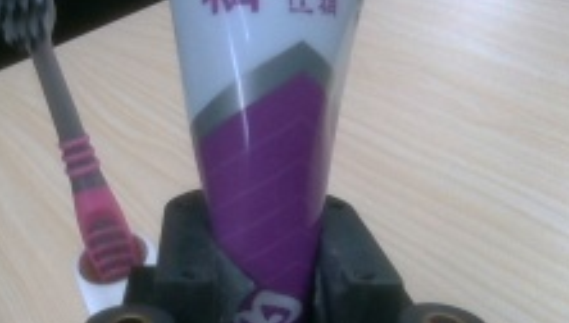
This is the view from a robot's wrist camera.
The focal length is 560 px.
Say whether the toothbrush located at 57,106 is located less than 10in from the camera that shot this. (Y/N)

Y

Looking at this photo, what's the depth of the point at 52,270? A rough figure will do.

roughly 11in

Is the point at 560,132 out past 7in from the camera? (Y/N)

Y

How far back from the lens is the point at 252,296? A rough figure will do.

roughly 3in

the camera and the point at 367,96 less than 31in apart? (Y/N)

Y

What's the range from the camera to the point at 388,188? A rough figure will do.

roughly 12in

